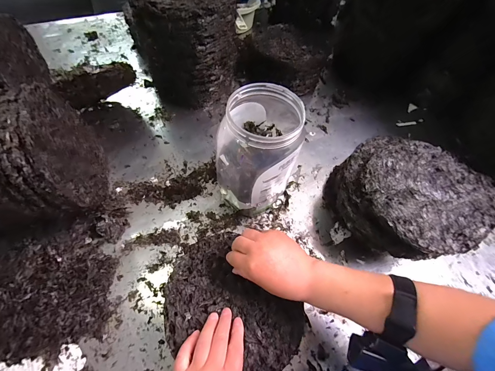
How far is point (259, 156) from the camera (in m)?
0.377
